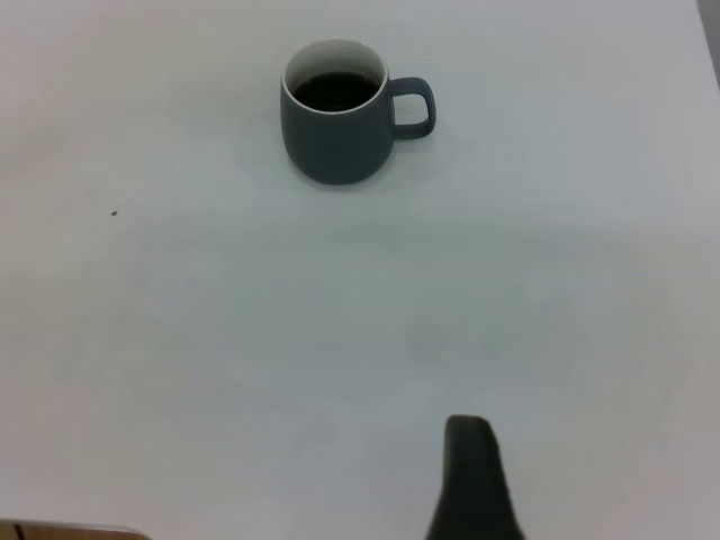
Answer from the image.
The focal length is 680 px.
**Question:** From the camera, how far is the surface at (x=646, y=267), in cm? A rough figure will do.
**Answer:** 54 cm.

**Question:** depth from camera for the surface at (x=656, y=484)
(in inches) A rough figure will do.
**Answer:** 18 in.

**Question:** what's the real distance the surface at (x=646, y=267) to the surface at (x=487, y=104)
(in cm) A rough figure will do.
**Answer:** 20 cm.

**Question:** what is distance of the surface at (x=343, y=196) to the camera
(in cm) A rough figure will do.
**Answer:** 57 cm.

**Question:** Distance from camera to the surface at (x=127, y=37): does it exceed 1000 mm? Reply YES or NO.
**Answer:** NO.

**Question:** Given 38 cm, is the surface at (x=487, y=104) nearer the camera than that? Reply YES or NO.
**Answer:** NO.

